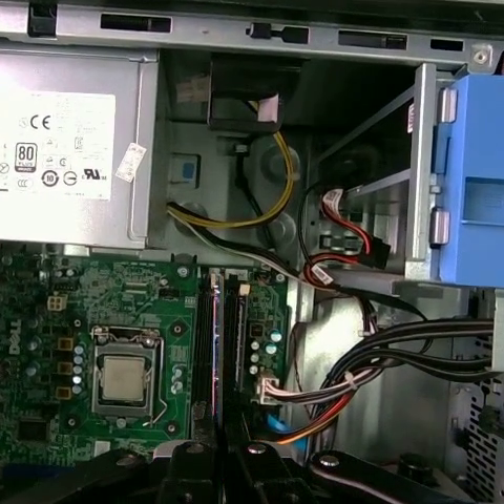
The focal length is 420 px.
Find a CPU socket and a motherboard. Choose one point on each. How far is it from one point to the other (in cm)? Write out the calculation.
CPU socket: at (126, 361), depth ≈ 30.5 cm
Motherboard: at (84, 341), depth ≈ 31.0 cm
Difference in the image plane ≈ 3.5 cm
Depth difference = 31.0 − 30.5 = 0.5 cm
Straight-line distance = √(difference in the image plane² + depth difference²) = √(3.5² + 0.5²) = 3.5 cm
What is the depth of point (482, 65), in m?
0.16
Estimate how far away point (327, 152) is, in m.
0.30
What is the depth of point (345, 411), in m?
0.33
